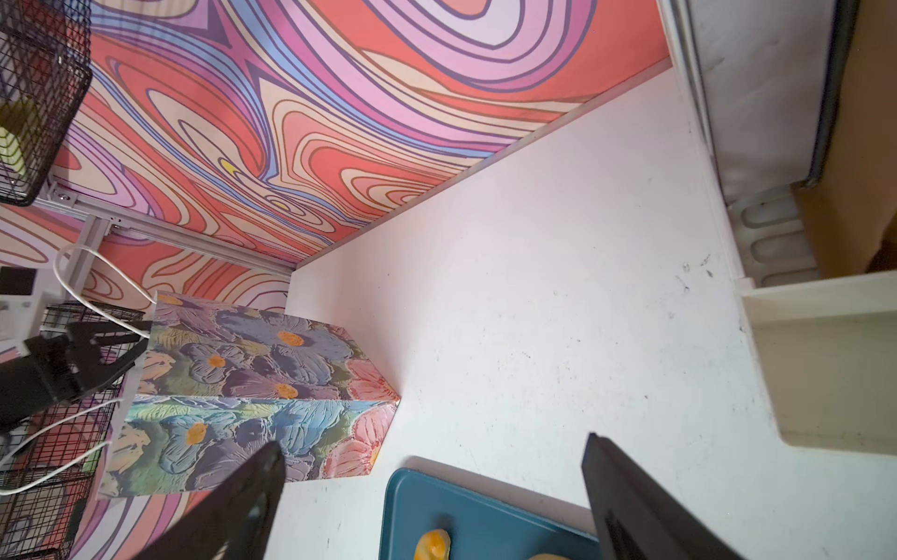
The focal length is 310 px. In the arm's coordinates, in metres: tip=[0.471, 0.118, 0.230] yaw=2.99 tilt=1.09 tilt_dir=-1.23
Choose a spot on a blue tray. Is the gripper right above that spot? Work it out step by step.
Blue tray: pixel (493, 531)
Spot straight below the gripper: (629, 446)
Gap right in the picture ≈ -0.127 m
Gap up in the picture ≈ -0.068 m
Picture right, in the arm's axes = (cos(yaw), sin(yaw)) = (cos(2.99), sin(2.99)) = (-0.989, 0.151)
Picture up, in the arm's axes = (-sin(yaw), cos(yaw)) = (-0.151, -0.989)
Move = gap right × picture right + gap up × picture up = -0.127 × (-0.989, 0.151) + (-0.068) × (-0.151, -0.989) = (0.136, 0.048) m
Goal = tip + move = (0.471, 0.118) + (0.136, 0.048) = (0.607, 0.166) m
Length of the move = √(0.136² + 0.048²) = 0.144 m
Lined up (within 0.02 m)? 0.144 ≥ 0.02, so no
